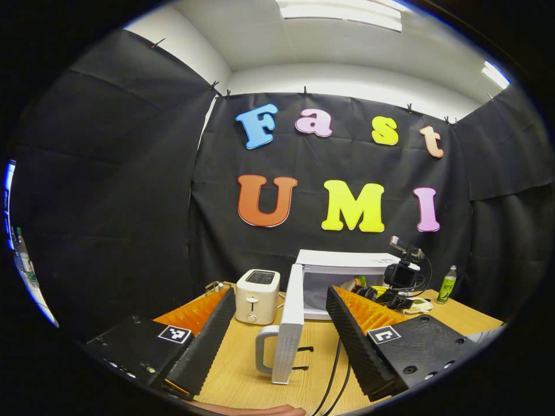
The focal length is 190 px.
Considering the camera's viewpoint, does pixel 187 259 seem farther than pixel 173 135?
Yes

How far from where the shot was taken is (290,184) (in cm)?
96.6

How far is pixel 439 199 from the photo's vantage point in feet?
2.643

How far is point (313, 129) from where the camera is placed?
99.8 cm

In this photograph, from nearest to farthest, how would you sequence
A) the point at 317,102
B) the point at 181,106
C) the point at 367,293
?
the point at 367,293 → the point at 181,106 → the point at 317,102

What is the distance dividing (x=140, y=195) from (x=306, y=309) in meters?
0.878

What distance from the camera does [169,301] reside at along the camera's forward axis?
777 mm

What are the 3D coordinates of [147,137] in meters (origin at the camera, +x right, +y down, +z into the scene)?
(-0.646, -0.395, 0.676)

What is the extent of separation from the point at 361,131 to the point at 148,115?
121.1 centimetres

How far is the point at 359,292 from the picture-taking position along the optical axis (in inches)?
11.91

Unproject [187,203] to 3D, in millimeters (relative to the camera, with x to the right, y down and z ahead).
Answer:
(-512, -33, 957)

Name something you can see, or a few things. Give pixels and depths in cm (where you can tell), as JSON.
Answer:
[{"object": "white toaster", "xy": [258, 296], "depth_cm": 46.1}, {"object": "microwave", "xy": [349, 271], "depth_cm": 47.8}, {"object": "green bottle", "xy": [446, 285]}, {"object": "wooden table", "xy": [317, 381]}]

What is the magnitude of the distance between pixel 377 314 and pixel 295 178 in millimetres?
925

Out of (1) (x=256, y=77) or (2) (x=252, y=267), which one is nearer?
(2) (x=252, y=267)

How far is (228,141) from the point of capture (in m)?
1.040

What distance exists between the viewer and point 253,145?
1.025 meters

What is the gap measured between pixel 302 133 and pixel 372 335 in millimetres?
1109

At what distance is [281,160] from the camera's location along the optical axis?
0.997 meters
